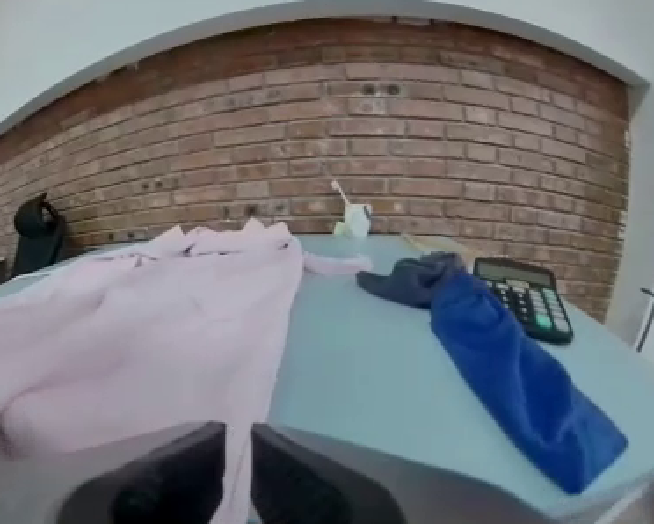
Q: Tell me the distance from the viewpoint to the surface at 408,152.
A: ~32.4 in
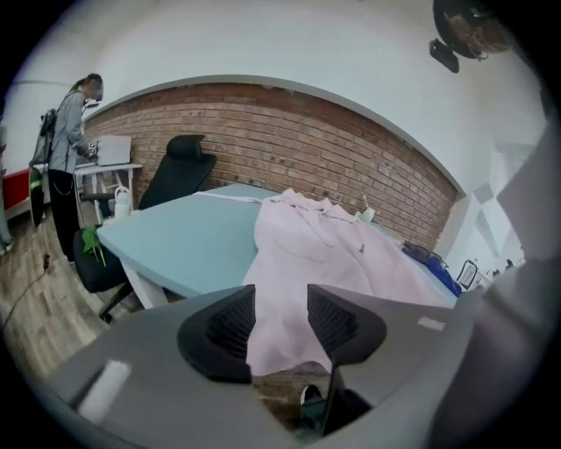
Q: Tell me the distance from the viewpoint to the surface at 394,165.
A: ~29.4 in
